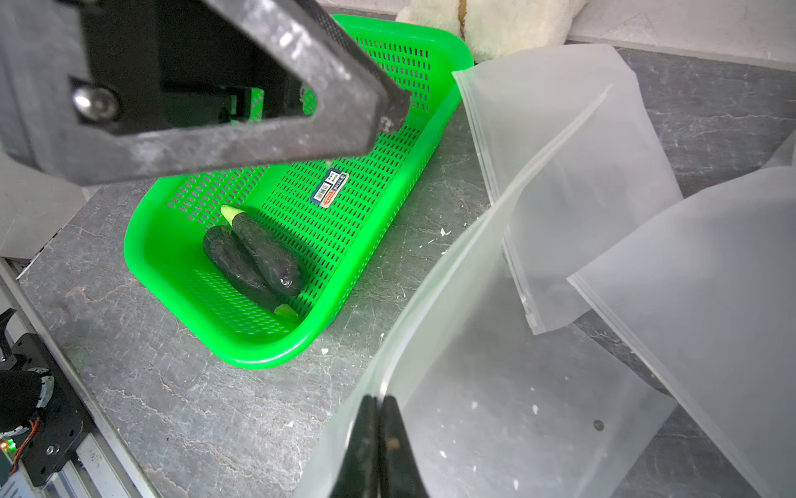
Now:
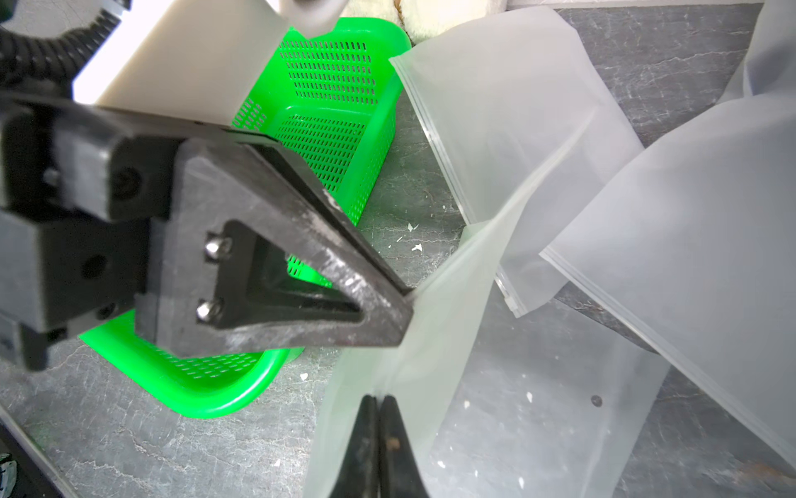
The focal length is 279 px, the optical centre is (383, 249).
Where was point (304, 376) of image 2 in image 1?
[324, 351]
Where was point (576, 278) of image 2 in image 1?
[599, 307]
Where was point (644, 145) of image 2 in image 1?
[684, 194]
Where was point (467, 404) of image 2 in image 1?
[474, 404]
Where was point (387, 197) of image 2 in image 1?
[424, 199]
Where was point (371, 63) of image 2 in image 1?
[430, 71]
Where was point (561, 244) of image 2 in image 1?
[589, 273]
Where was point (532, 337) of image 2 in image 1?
[546, 355]
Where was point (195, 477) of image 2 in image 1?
[214, 422]
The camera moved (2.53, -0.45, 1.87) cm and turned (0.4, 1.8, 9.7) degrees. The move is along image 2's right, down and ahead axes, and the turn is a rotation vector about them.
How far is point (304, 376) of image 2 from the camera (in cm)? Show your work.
In image 1: (324, 351)
Lens distortion: small, but non-square pixels can throw off triangulation
Depth ≈ 27.9 cm
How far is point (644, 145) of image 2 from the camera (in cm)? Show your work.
In image 1: (684, 194)
Lens distortion: small
Corrected for the turn = (684, 194) rotated by (-0.4, -1.8, -9.7) degrees = (652, 150)
Parallax in x = 652 - 644 = 8 px, too small to triangulate
Depth ≈ 27.4 cm
